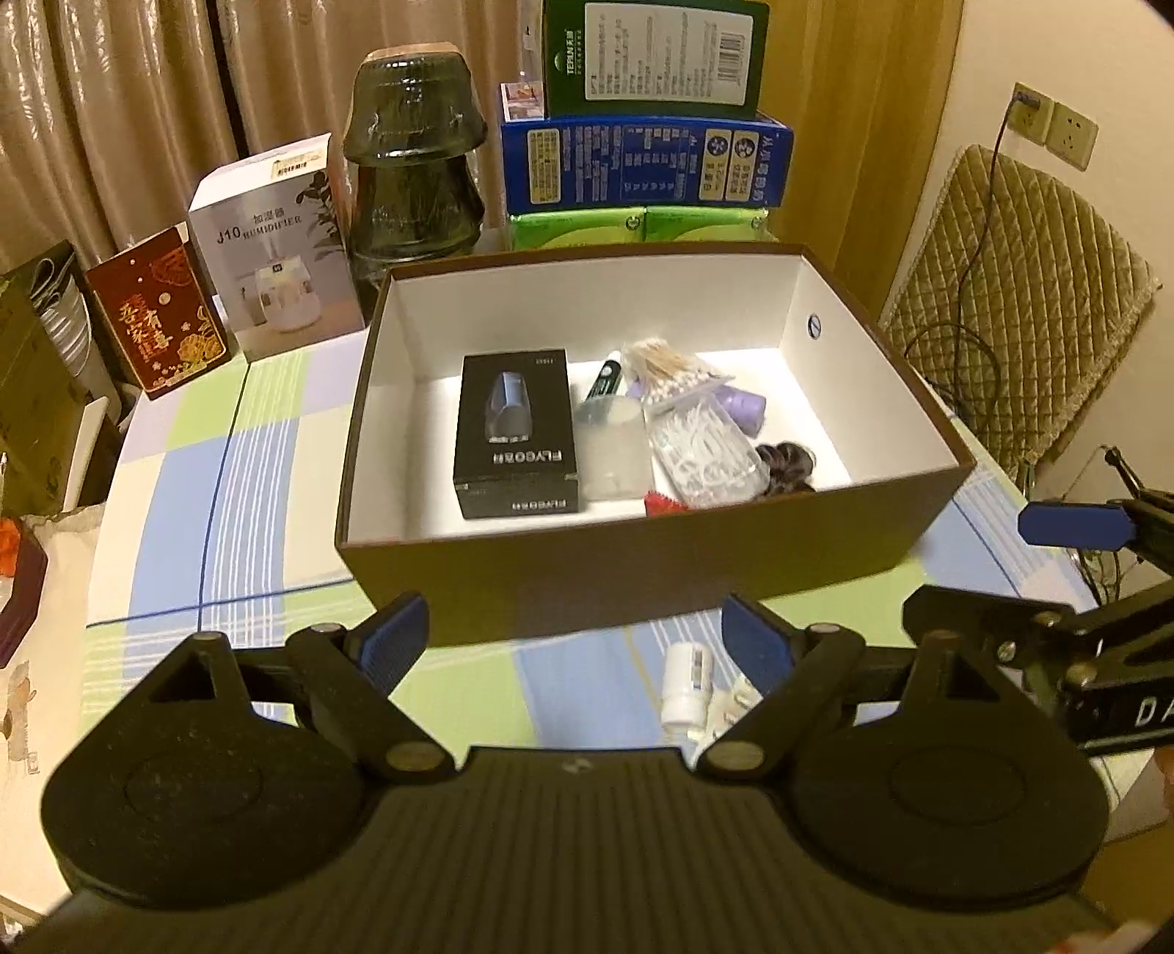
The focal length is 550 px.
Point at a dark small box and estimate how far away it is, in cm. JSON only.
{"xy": [515, 435], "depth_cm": 36.0}
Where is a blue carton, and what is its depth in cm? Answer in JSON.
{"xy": [572, 160], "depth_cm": 43.8}
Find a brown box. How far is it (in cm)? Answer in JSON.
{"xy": [760, 310], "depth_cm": 45.1}
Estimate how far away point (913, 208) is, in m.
0.830
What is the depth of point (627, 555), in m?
0.252
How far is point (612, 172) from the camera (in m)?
0.452
